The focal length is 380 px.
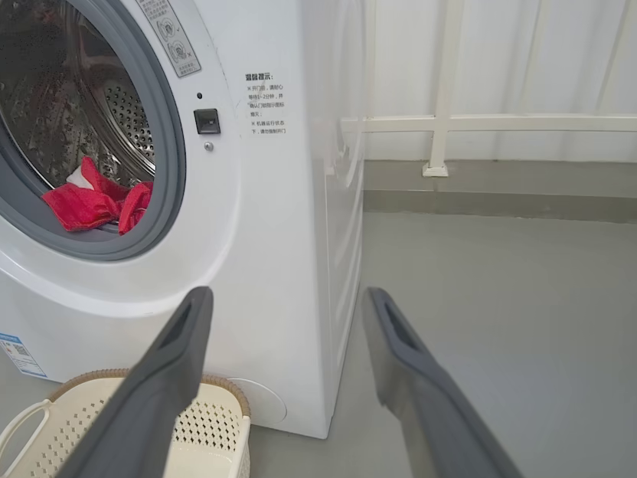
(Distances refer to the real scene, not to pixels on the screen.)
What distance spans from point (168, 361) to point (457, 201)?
0.923 m

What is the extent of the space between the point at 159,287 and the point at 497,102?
2.804 ft

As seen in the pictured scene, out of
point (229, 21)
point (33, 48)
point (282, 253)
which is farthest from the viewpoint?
point (33, 48)

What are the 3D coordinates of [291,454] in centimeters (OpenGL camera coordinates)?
(-3.6, -28.3, -48.7)

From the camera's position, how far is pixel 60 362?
0.534 metres

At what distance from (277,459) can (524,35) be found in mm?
939

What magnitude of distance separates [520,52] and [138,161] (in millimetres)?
832

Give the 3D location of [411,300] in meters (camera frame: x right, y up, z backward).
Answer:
(0.171, -0.116, -0.722)

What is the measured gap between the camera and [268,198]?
312 mm

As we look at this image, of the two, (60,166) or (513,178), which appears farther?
(513,178)

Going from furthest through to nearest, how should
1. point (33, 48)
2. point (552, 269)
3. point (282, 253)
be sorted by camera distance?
point (552, 269)
point (33, 48)
point (282, 253)

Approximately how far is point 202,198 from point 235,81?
0.123 m

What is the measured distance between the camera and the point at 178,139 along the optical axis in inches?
12.60

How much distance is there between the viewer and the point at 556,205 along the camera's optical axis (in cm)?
88.8

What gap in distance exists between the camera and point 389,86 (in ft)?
2.951

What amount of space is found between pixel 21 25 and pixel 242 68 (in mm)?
393

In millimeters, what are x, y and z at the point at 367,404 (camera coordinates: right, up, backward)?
(68, -238, -549)

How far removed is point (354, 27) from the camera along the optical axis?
17.01 inches

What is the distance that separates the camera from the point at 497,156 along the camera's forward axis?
3.260ft

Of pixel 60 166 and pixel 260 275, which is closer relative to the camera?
pixel 260 275

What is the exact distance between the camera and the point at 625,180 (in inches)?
36.24

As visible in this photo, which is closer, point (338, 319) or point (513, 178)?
point (338, 319)

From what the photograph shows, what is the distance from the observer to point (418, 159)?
0.991m
